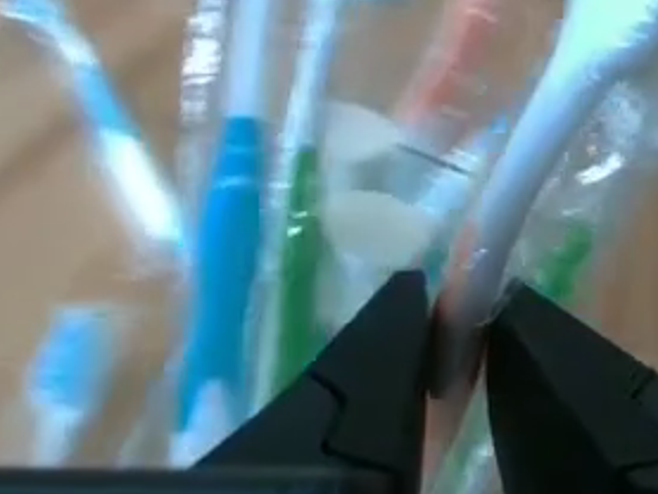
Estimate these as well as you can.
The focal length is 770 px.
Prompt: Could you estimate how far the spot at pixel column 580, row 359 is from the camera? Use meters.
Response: 0.077 m

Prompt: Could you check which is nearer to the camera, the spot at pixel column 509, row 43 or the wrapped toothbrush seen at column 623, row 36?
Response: The wrapped toothbrush seen at column 623, row 36

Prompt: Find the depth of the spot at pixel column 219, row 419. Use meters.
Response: 0.160 m

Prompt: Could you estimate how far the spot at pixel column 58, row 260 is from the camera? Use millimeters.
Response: 256 mm

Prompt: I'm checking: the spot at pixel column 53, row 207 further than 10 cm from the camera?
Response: Yes

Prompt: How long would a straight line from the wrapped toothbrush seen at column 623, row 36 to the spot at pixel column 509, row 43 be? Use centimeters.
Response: 37.5 cm

